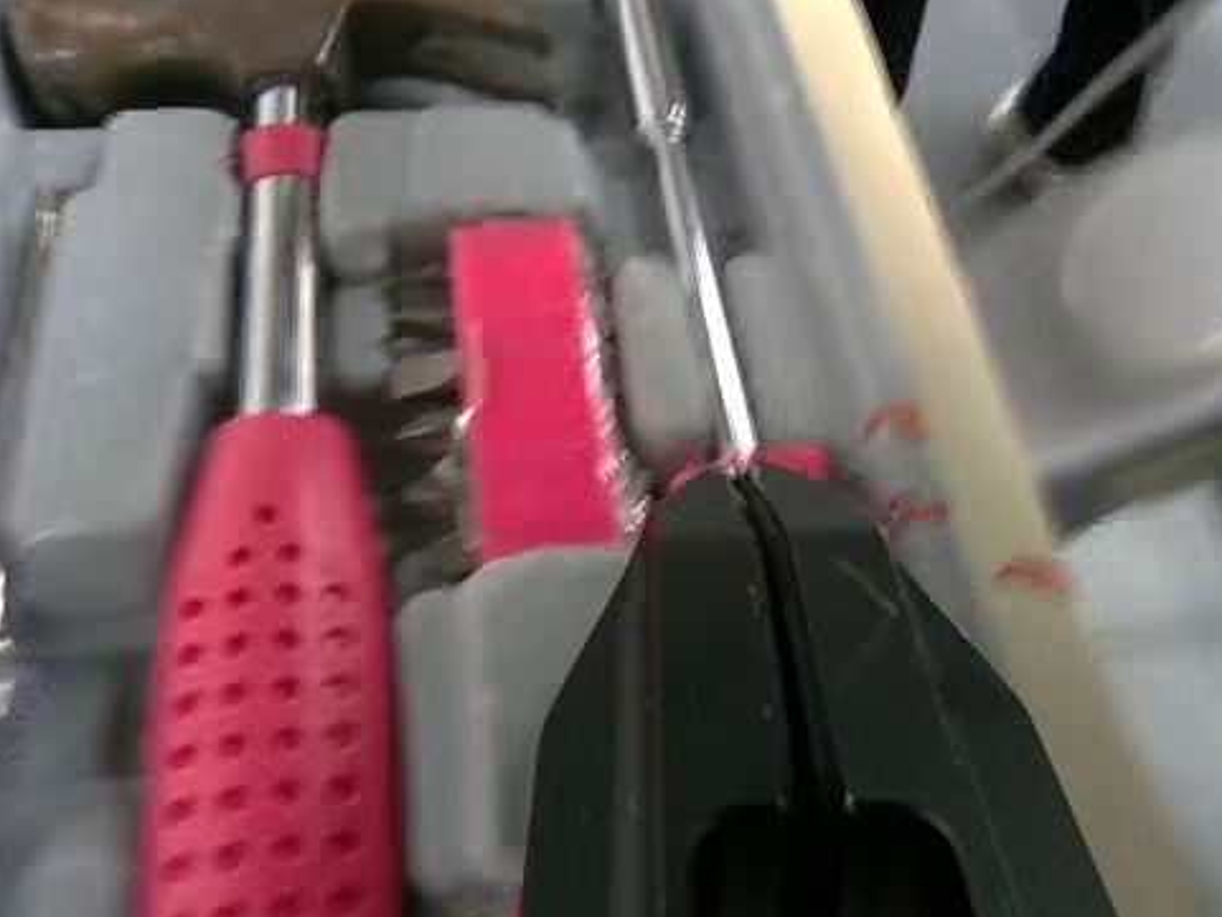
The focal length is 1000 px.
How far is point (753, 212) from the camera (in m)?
0.13
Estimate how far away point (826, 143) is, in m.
0.14
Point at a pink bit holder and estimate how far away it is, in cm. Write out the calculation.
Pixel: (532, 387)
Opposite edges: (460, 395), (606, 376)
Apparent size = √((606 − 460)² + (395 − 376)²) = 147 px
Physical size ≈ 1.7 cm
Distance from the camera = focal length × physical size ÷ apparent size = 1000 × 1.7 ÷ 147 = 11.6 cm
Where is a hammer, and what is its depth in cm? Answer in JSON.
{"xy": [268, 631], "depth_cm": 9.5}
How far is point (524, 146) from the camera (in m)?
0.13
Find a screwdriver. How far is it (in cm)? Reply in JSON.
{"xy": [684, 222], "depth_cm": 12.9}
